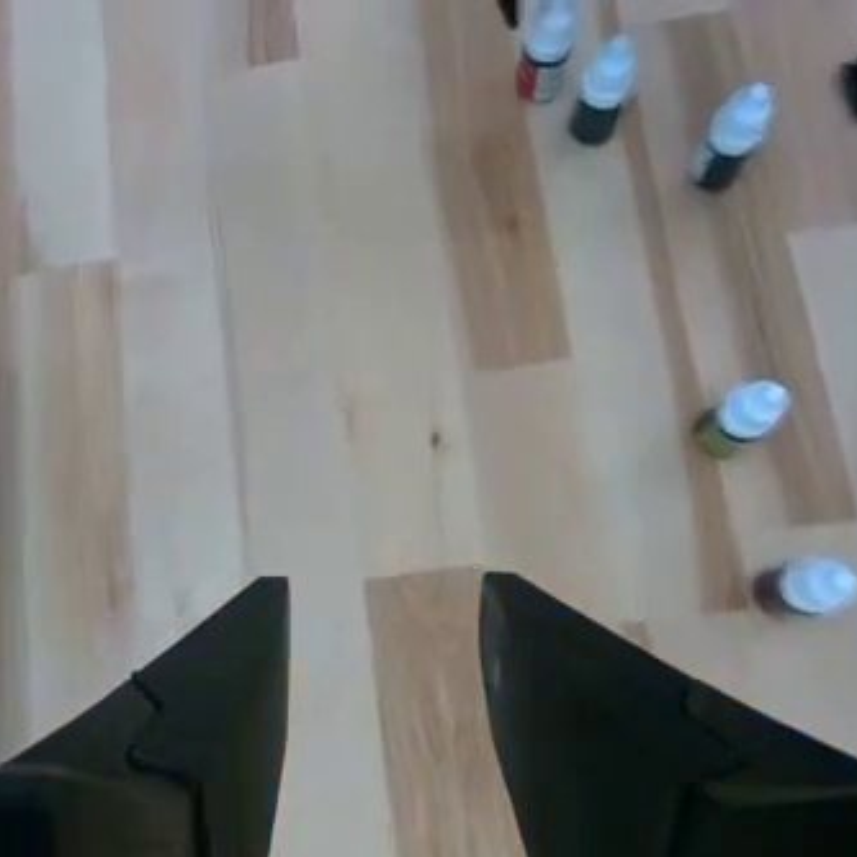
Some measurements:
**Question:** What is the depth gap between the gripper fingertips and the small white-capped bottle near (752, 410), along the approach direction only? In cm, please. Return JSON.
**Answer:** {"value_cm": 16.2}

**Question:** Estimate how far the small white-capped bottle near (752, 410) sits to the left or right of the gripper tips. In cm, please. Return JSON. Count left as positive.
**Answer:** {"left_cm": -13.1}

